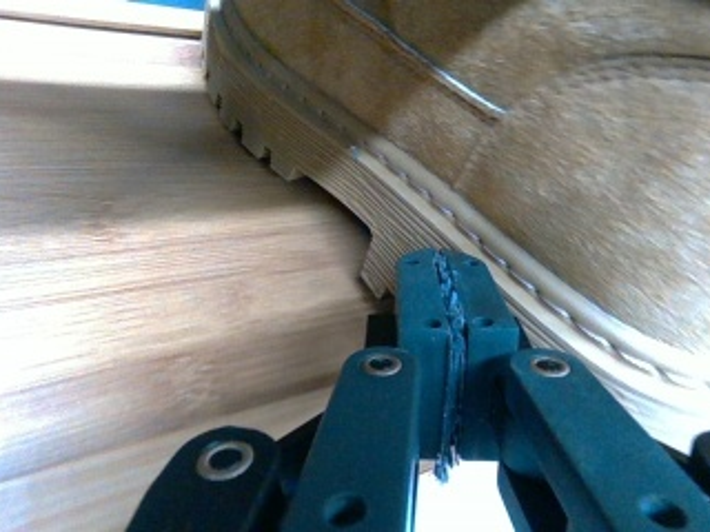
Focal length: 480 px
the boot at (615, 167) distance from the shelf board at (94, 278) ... 5.3 inches
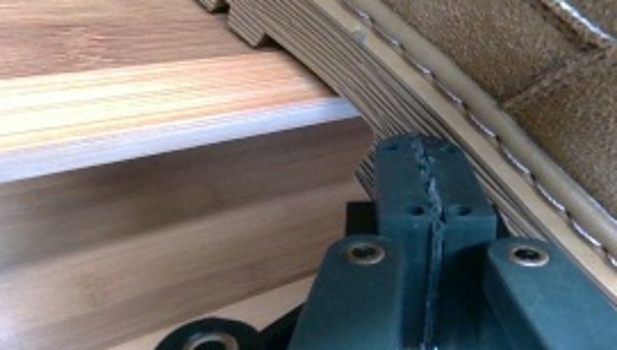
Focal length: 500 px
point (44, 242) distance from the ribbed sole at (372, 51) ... 9.6 inches
